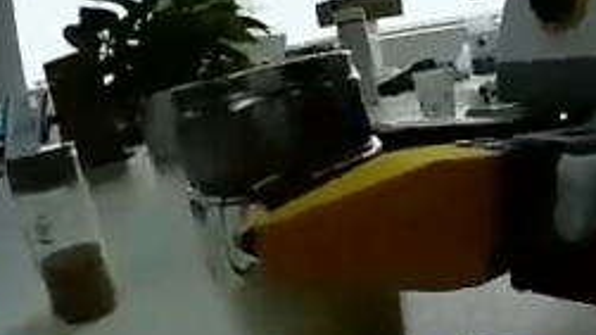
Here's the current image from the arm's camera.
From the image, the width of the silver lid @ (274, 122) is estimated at 2.4 cm.
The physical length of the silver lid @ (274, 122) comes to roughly 4.1 cm.
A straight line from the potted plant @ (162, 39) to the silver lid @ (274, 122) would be 83.2 cm long.
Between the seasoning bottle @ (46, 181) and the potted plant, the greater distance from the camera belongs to the potted plant.
